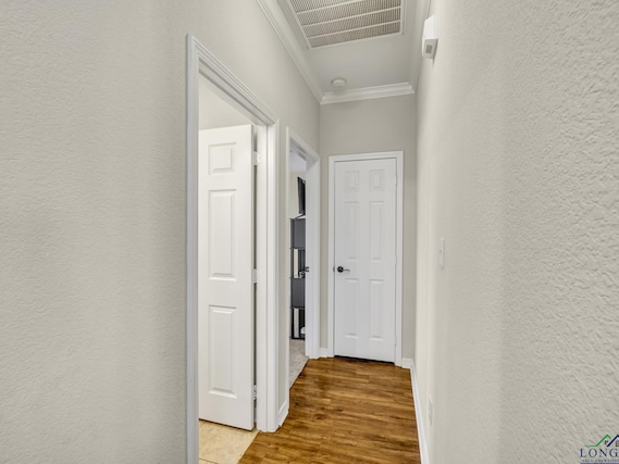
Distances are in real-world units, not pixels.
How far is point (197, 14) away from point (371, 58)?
68.4 inches

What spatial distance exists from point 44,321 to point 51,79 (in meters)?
0.58

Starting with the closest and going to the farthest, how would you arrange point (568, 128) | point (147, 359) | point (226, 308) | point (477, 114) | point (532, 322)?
point (568, 128)
point (532, 322)
point (477, 114)
point (147, 359)
point (226, 308)

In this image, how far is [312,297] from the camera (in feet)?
10.7

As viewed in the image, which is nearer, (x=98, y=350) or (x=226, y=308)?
(x=98, y=350)

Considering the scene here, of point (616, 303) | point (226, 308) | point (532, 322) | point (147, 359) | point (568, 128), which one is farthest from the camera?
point (226, 308)

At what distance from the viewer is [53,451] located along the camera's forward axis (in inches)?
29.8

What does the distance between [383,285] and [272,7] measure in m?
2.50

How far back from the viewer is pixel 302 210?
443 centimetres

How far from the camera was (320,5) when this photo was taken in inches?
77.8

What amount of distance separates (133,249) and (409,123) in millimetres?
2854

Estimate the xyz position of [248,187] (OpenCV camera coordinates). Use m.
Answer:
(-0.40, -0.29, 2.03)

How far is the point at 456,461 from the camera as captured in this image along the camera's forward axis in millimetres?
1008

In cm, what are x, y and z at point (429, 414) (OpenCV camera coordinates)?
(64, 98, 167)

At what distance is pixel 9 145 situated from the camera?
2.18 feet

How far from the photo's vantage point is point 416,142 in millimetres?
3005

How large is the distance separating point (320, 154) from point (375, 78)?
89cm

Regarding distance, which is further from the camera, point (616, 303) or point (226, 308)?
point (226, 308)

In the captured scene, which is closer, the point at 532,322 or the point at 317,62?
the point at 532,322

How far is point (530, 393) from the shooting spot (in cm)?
49

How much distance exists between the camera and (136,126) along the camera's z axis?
38.9 inches

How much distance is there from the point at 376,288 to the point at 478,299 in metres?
2.43

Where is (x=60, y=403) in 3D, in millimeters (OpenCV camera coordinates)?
(-624, 431, 772)
